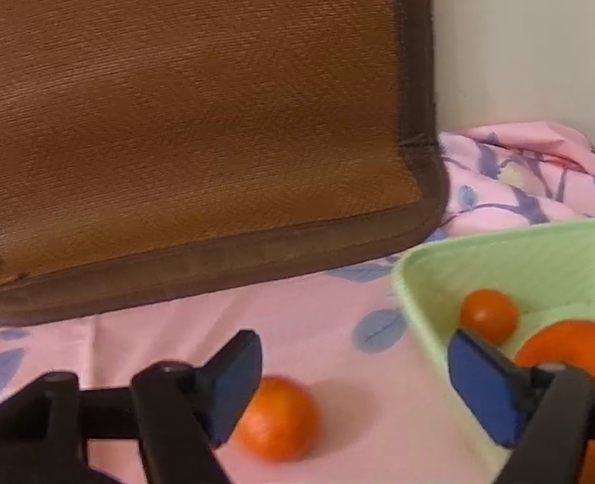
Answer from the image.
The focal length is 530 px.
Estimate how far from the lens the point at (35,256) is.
Around 0.337 meters
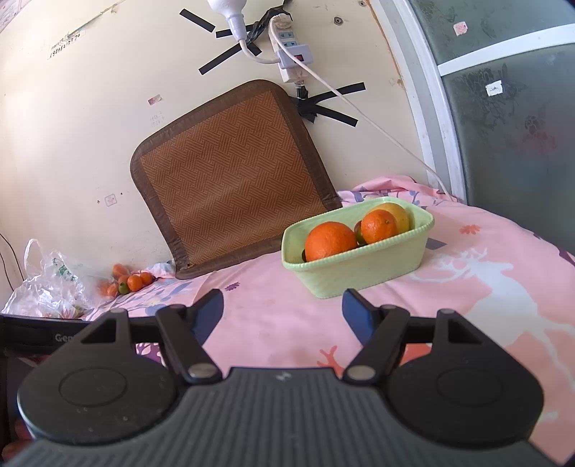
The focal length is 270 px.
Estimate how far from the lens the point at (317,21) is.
Around 0.460 meters
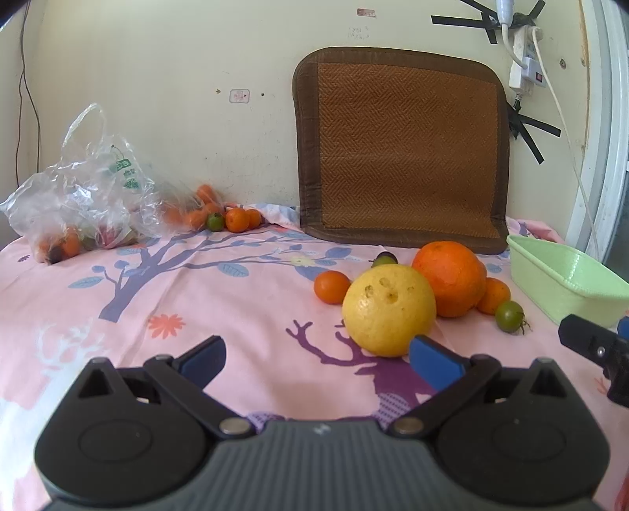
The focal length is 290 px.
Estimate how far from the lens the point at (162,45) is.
Around 0.340 meters
